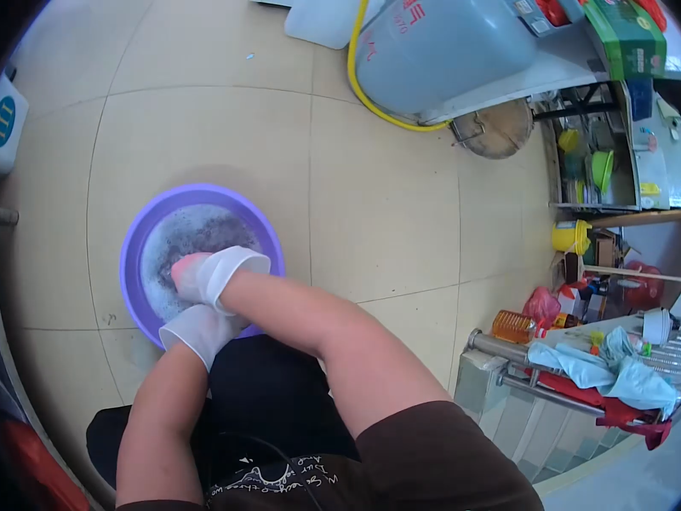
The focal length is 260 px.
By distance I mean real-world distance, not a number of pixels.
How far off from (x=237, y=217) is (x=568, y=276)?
222.2cm

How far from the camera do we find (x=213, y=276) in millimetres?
314

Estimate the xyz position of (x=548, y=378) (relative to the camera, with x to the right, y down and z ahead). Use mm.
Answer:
(801, 480, 690)

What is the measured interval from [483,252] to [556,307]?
87.2cm

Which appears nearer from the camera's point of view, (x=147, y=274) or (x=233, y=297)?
(x=233, y=297)

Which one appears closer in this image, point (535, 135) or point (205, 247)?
point (205, 247)

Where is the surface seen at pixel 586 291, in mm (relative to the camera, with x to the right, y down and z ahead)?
(2273, 327, 1598)

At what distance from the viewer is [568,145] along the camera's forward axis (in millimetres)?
1373

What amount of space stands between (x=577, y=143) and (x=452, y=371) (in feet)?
6.441

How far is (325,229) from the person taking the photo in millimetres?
701

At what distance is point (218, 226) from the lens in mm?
507

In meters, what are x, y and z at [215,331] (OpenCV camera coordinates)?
(-0.169, 0.100, 0.311)

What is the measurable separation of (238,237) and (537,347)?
3.263 ft

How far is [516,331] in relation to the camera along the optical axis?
1.003m

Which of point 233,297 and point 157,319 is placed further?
point 157,319

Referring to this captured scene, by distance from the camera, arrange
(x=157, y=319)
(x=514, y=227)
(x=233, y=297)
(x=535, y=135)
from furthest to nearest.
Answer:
1. (x=535, y=135)
2. (x=514, y=227)
3. (x=157, y=319)
4. (x=233, y=297)

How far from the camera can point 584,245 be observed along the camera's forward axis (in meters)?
1.315

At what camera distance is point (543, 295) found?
4.040ft

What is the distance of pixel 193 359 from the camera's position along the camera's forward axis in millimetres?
255

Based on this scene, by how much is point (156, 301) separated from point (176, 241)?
0.135m

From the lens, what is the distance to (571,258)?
1405 mm

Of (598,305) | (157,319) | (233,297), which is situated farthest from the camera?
(598,305)

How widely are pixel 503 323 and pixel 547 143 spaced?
1.445 meters
